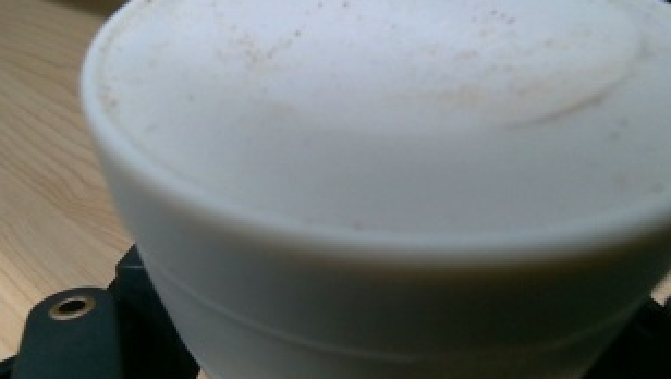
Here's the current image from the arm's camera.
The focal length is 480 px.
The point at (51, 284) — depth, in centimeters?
That's 20.0 centimeters.
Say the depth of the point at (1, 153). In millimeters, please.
I'd say 265 millimeters.
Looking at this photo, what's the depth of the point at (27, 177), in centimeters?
24.9 centimeters.
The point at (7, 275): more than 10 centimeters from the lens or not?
yes
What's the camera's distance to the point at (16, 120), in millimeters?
Maybe 290 millimeters.
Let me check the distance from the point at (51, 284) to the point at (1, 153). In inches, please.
My estimate is 4.5 inches.
